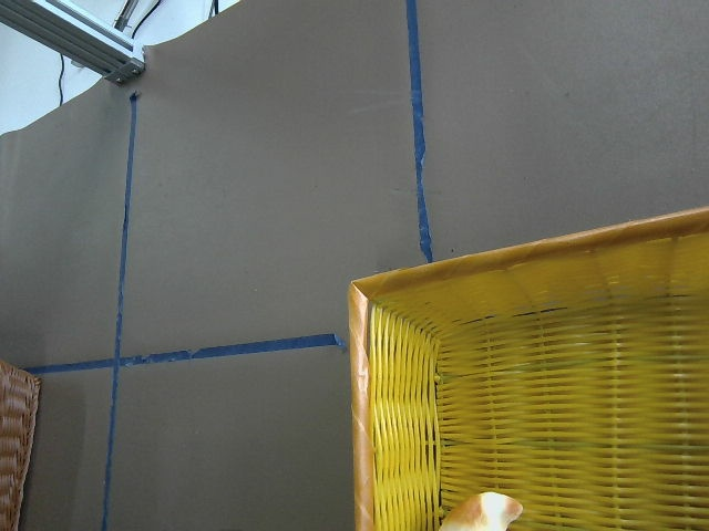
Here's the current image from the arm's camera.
the point at 384,212 depth: 430mm
the point at 36,166 depth: 795mm
the point at 537,97 depth: 377mm
the point at 473,386 depth: 349mm
the point at 326,248 depth: 457mm
